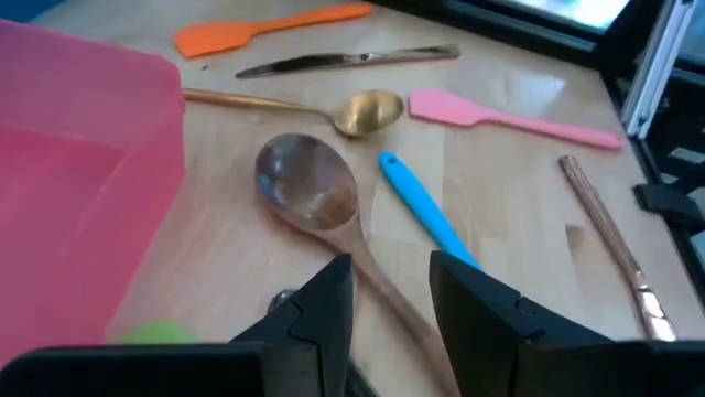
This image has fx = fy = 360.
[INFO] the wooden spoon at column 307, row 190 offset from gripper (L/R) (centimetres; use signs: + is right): -3.9
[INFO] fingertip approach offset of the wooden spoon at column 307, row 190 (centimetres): 10.5
